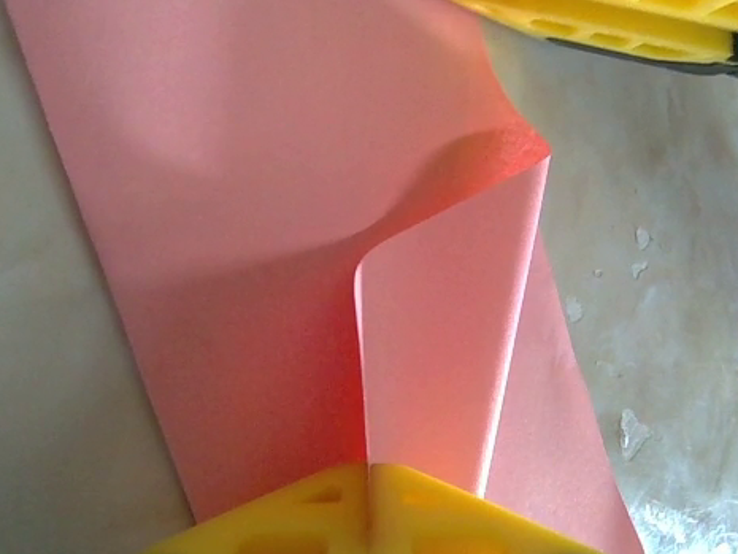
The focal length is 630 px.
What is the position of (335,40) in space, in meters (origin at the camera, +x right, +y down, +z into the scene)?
(-0.006, -0.041, 0.107)

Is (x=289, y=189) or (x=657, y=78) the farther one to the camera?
(x=657, y=78)

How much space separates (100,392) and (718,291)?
0.22 meters

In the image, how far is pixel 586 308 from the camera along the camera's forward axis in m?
0.16

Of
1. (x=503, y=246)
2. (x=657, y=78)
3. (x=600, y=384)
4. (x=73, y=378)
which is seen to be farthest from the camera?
(x=657, y=78)

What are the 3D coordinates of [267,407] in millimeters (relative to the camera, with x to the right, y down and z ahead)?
(-15, 19, 91)

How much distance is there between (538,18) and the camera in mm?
122

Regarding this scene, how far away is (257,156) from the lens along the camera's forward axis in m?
0.09

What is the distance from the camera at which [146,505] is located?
8.0cm

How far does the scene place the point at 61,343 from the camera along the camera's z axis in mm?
74

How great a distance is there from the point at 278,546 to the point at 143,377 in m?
0.03

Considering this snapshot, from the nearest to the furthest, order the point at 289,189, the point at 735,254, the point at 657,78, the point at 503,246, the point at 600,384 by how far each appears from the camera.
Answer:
the point at 289,189, the point at 503,246, the point at 600,384, the point at 657,78, the point at 735,254

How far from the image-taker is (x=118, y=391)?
79 millimetres

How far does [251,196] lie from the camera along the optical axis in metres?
0.09

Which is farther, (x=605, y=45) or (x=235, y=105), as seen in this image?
(x=605, y=45)

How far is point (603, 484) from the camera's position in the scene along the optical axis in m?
0.16

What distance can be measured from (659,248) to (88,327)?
172mm

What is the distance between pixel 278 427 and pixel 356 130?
0.05 metres

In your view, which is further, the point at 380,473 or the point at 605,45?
the point at 605,45

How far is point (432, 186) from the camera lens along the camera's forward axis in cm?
12.2

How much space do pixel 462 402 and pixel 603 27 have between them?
7.6 cm

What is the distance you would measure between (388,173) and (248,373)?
0.04 m

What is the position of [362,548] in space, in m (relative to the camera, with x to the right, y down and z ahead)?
(-0.001, 0.029, 0.067)
